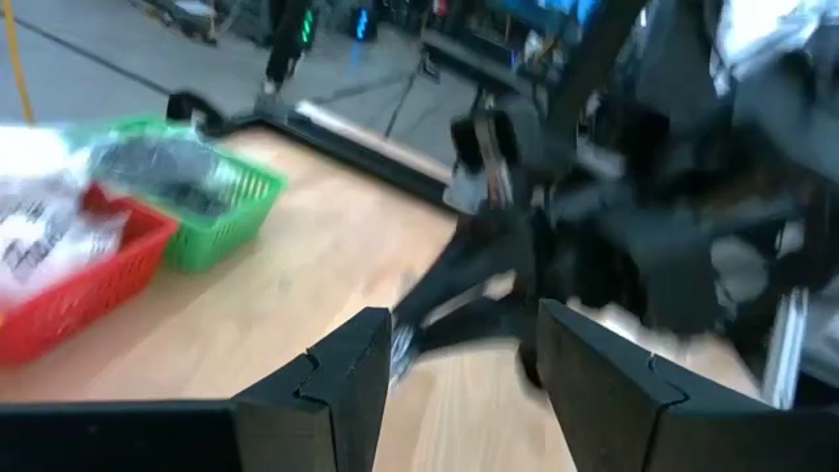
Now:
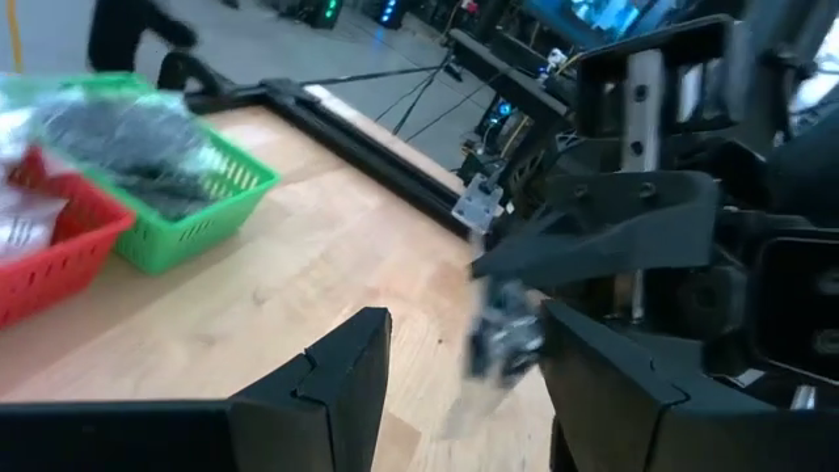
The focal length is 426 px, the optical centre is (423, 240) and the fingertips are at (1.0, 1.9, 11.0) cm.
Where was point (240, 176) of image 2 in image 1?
[254, 185]
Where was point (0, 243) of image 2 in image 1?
[85, 254]
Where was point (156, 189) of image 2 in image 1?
[189, 202]
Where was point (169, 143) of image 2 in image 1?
[193, 165]
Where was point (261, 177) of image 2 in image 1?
[271, 185]
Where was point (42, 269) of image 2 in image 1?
[116, 272]
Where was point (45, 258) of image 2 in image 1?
[116, 264]
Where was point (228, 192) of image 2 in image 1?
[246, 199]
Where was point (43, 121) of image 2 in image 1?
[97, 157]
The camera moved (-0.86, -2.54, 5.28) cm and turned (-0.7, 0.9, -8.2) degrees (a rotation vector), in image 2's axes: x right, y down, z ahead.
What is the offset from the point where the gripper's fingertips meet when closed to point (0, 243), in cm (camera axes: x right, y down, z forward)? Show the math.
In image 1: (85, 254)
Lens distortion: small
Without the rotation = (85, 254) rotated by (0.7, -0.9, 8.2) degrees = (76, 199)
Shift in x = 76 - 0 = 76 px
Pixels from centre = 76 - 423 = -347 px
Depth = (focal length * move right - pixels from centre * move ahead) / shift = (426 * (-0.86) - (-347) * 5.28) / 76 = (-366.36 - (-1832.16)) / 76 = 1465.8 / 76 = 19.3 cm
Right of the camera ≈ -19.4 cm
Down from the camera ≈ 0.1 cm
Offset = (right, down, depth) - fingertips = (-19.4, 0.1, 19.3) - (1.0, 1.9, 11.0) = (-20.4, -1.8, 8.3) cm
Between the fingers? no
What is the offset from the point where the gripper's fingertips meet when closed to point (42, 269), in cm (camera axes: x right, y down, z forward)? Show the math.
In image 1: (116, 272)
Lens distortion: small
Without the rotation = (116, 272) rotated by (0.7, -0.9, 8.2) degrees = (105, 222)
Shift in x = 105 - 42 = 63 px
Pixels from centre = 105 - 423 = -318 px
Depth = (focal length * move right - pixels from centre * move ahead) / shift = (426 * (-0.86) - (-318) * 5.28) / 63 = (-366.36 - (-1679.04)) / 63 = 1312.68 / 63 = 20.8 cm
Right of the camera ≈ -18.8 cm
Down from the camera ≈ 1.4 cm
Offset = (right, down, depth) - fingertips = (-18.8, 1.4, 20.8) - (1.0, 1.9, 11.0) = (-19.8, -0.5, 9.8) cm
Between the fingers? no
